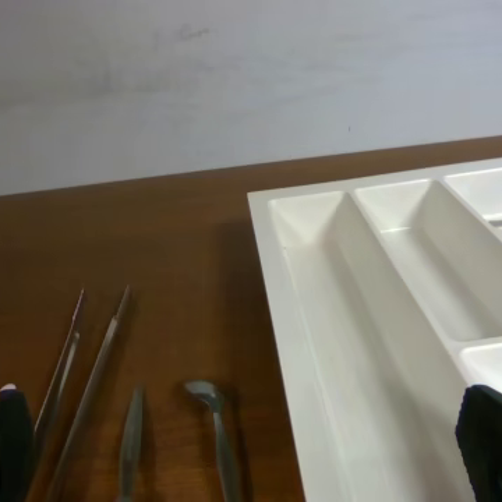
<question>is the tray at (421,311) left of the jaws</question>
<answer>No</answer>
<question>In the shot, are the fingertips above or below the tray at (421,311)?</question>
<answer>The fingertips appear below the tray at (421,311) in the shot.</answer>
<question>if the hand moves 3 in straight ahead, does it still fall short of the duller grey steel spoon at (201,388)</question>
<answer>Yes</answer>
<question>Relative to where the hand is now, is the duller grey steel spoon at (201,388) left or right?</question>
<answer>For the duller grey steel spoon at (201,388), it's left.</answer>
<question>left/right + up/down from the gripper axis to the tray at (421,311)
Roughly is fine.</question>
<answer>The in-plane displacement from the gripper axis to the tray at (421,311) amounts to 4 in to the right and 3 in down.</answer>
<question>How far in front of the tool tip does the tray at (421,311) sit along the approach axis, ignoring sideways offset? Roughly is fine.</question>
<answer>6 in more.</answer>
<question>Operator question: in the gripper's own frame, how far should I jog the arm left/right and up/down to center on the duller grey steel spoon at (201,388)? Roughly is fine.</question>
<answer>To line the gripper up with the duller grey steel spoon at (201,388) in its own frame, it should move 1 in to the left and 6 in down.</answer>
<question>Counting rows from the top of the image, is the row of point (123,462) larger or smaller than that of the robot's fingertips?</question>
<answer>The row number is larger for point (123,462).</answer>
